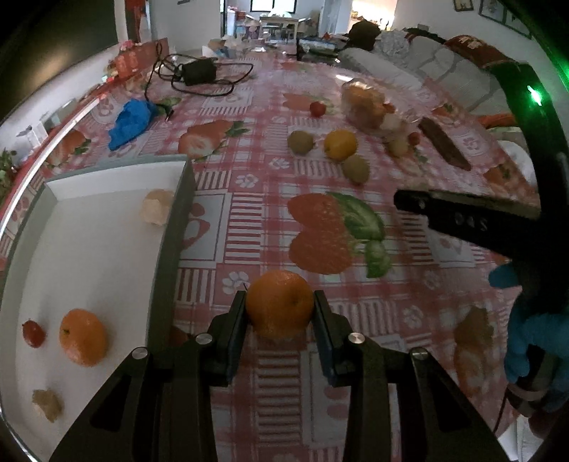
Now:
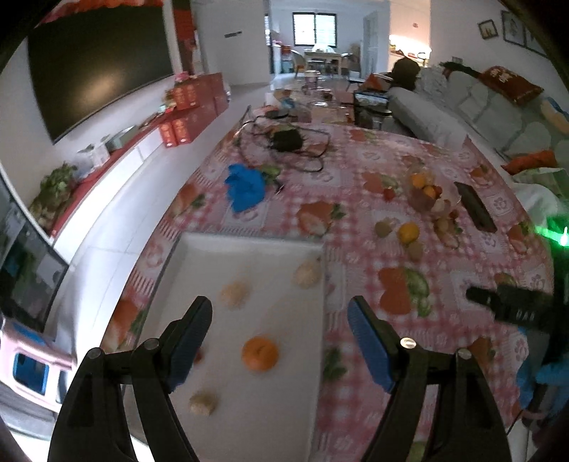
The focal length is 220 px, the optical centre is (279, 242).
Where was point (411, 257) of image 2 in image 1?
[350, 180]
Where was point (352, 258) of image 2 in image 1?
[246, 182]
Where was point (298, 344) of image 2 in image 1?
[139, 326]
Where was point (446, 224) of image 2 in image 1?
[403, 147]
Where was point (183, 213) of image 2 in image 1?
[63, 162]
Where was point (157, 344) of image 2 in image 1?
on the gripper
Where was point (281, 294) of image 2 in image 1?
[126, 243]
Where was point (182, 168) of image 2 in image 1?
hidden
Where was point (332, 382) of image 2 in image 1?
hidden
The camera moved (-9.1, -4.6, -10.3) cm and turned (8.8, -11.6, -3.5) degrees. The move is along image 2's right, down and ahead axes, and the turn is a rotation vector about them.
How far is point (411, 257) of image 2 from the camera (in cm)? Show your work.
In image 1: (350, 180)
Lens distortion: too large to triangulate
Estimated depth: about 28.8 cm
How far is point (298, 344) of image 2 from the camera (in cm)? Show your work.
In image 1: (139, 326)
Lens distortion: too large to triangulate
Estimated depth: about 22.3 cm
